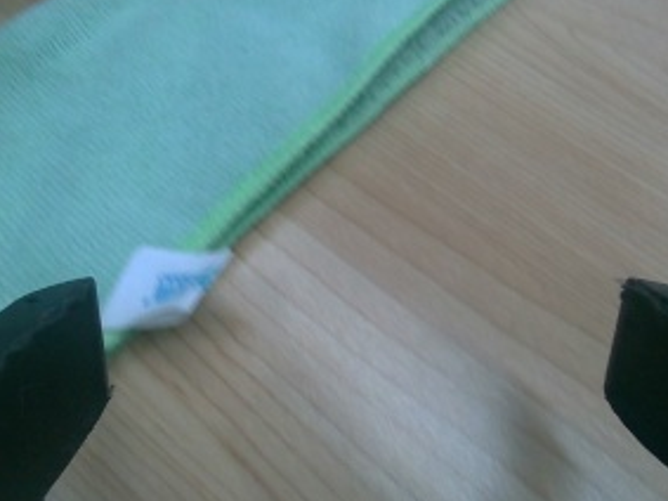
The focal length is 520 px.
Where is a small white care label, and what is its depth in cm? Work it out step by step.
Location: (168, 277)
Edge pixels: (166, 251), (166, 327)
Span in pixels = 327 - 251 = 76 px
True span: about 1.8 cm
Distance from the camera = focal length * true span / span in pixels = 520 * 1.8 / 76 = 12.3 cm
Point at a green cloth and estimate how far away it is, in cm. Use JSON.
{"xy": [123, 126], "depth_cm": 15.5}
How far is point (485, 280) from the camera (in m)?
0.133
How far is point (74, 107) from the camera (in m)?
0.160
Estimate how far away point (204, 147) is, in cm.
14.8
